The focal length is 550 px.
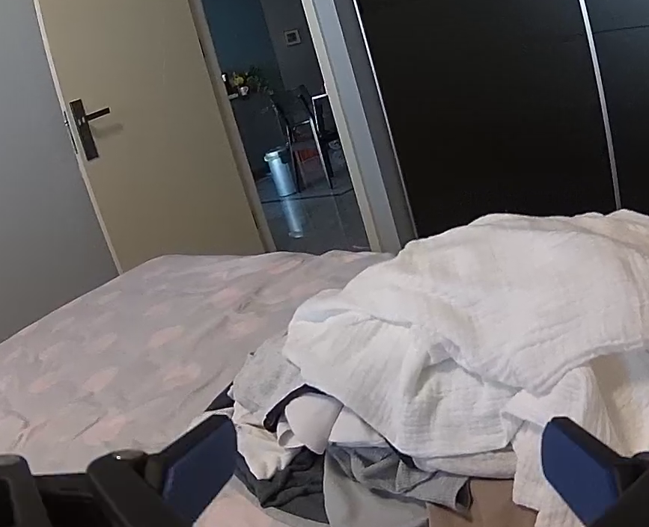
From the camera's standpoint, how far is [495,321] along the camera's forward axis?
14.65 inches

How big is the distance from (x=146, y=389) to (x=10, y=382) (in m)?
0.446

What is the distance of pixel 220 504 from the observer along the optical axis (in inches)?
19.81

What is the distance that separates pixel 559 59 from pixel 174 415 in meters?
1.390

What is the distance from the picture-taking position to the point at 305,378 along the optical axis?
1.499 feet

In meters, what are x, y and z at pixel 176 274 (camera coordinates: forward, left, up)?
(1.350, 0.363, -0.025)

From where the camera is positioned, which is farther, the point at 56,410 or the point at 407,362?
the point at 56,410

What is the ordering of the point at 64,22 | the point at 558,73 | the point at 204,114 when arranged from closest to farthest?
the point at 558,73 < the point at 64,22 < the point at 204,114

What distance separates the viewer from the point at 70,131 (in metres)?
2.036

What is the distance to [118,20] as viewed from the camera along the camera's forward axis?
83.90 inches

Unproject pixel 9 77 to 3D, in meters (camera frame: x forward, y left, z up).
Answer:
(1.876, 1.252, 0.732)

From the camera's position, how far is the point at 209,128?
2473mm

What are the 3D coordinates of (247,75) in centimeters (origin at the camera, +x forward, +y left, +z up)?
(402.0, 59.4, 140.0)

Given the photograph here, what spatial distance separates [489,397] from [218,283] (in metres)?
0.871

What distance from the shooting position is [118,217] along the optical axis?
2181 millimetres

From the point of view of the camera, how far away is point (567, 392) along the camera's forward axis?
309 mm

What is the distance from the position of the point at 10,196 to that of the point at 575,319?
213.2 centimetres

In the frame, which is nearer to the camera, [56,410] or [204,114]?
[56,410]

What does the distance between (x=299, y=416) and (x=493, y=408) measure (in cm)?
16.9

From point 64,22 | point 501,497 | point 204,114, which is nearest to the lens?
point 501,497

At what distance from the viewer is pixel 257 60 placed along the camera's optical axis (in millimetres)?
4072

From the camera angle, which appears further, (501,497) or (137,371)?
(137,371)

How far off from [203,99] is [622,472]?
2572 mm
